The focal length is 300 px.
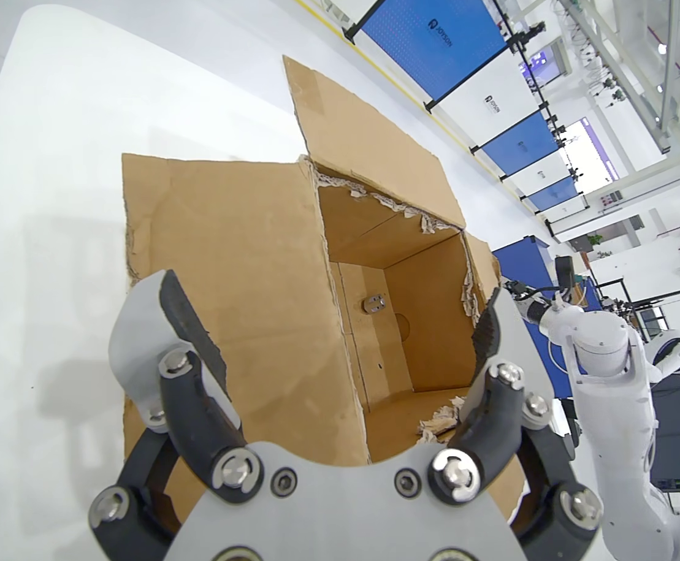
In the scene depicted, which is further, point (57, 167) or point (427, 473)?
point (57, 167)

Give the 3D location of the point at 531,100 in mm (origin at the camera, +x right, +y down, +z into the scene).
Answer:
(2469, -2316, 3584)

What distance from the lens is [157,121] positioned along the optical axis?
0.325 metres

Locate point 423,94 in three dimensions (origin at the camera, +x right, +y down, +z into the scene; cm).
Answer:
(98.9, -220.8, 340.0)

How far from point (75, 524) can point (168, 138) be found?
0.356 metres

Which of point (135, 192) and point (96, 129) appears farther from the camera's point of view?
point (96, 129)

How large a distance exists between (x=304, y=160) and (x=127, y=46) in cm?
30.6

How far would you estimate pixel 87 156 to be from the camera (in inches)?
10.33

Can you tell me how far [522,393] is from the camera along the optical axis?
80 mm

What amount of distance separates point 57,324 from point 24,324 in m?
0.019

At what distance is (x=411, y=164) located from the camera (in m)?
0.370

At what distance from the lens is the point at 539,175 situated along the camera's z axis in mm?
4919

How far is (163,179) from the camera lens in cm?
16.7

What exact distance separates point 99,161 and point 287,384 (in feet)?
0.923

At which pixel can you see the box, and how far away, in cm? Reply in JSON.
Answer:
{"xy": [241, 255], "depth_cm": 17.2}

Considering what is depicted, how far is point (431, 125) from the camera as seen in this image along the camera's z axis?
3.502 m

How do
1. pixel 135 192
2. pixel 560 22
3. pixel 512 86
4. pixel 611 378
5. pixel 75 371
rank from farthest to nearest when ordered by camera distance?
pixel 560 22, pixel 512 86, pixel 611 378, pixel 75 371, pixel 135 192

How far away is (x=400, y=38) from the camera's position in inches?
109.40
